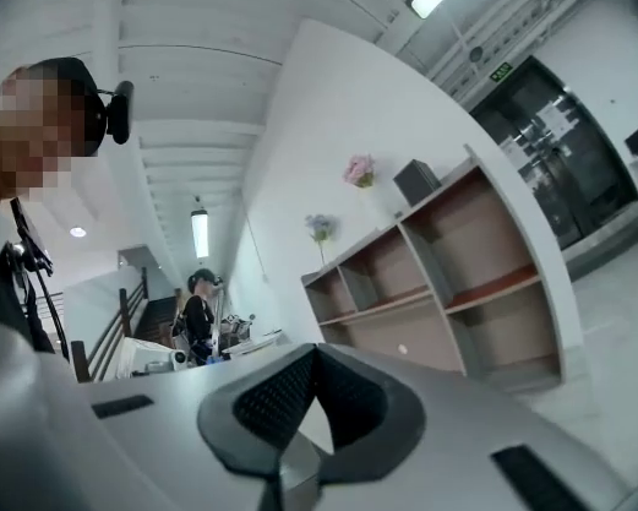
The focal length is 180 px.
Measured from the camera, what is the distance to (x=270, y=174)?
56.43 inches

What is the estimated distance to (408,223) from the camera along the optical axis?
48.8 centimetres

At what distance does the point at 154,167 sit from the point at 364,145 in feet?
6.731

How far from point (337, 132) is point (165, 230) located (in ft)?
9.146

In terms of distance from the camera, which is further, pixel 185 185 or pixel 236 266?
pixel 236 266

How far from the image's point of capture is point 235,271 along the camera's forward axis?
277.7cm

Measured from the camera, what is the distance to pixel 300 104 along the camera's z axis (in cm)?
96.8

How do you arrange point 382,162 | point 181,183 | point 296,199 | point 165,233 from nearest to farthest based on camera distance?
1. point 382,162
2. point 296,199
3. point 181,183
4. point 165,233

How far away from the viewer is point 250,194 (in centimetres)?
186.7

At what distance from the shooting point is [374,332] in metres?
0.758

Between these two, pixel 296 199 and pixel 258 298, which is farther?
pixel 258 298

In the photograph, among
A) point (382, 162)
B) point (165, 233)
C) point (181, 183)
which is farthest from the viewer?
point (165, 233)

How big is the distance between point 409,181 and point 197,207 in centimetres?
259.4

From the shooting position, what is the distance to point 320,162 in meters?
0.927

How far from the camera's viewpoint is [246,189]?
6.431 ft

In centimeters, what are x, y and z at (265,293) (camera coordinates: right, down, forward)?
(-57.0, 40.4, 189.0)

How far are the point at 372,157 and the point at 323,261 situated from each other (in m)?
0.593

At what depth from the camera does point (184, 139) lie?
4.305 ft

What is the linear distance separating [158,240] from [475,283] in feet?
10.218

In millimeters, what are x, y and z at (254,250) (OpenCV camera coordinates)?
(-716, -53, 1967)

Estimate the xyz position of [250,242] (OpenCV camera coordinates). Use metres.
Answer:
(-0.787, -0.154, 2.036)

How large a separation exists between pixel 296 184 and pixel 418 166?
0.848 metres

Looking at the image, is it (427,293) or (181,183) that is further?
(181,183)
